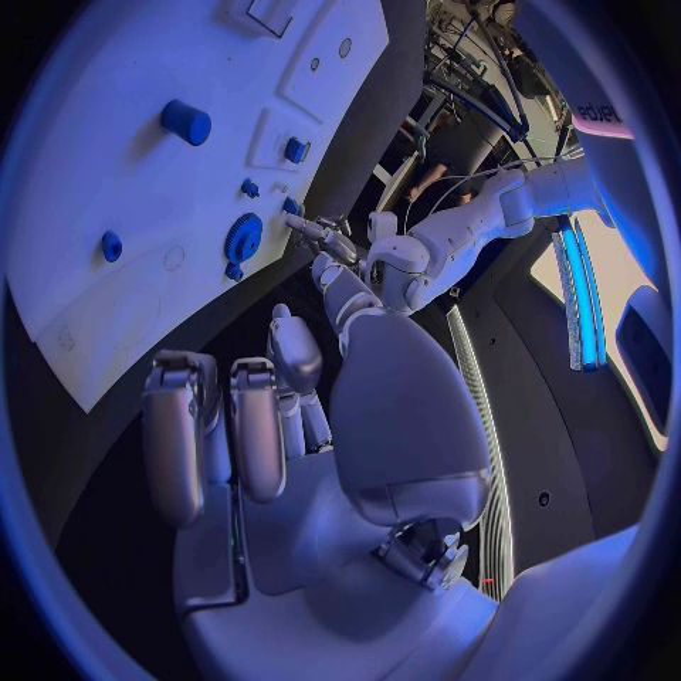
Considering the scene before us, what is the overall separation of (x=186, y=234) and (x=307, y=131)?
0.580ft

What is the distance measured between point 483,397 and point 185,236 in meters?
2.267

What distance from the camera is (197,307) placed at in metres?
0.222

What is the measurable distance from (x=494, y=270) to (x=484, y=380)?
1568 millimetres

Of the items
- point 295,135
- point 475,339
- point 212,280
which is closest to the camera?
point 295,135

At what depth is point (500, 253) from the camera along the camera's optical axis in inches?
88.04

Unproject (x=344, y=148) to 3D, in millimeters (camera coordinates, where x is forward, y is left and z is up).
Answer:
(312, -19, 310)

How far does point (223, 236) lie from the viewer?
195mm

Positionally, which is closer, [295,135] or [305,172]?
[295,135]

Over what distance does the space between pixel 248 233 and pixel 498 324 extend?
8.636 feet

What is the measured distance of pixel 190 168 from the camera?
4.09 inches

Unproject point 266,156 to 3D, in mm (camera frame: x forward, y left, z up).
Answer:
(165, 75, 160)

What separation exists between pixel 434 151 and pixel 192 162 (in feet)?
5.921

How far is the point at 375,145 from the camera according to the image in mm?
429

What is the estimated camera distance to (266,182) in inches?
7.94

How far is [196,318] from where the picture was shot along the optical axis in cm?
23.9

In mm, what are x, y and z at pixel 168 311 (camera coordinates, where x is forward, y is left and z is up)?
(170, 191, 27)

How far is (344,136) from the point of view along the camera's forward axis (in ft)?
0.918

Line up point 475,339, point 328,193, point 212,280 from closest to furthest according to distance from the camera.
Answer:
point 212,280, point 328,193, point 475,339

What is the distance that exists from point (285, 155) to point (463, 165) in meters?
1.691

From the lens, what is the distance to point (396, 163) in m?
1.361

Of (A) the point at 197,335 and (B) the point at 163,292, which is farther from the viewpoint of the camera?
(A) the point at 197,335

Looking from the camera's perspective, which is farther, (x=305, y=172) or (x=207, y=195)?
(x=305, y=172)
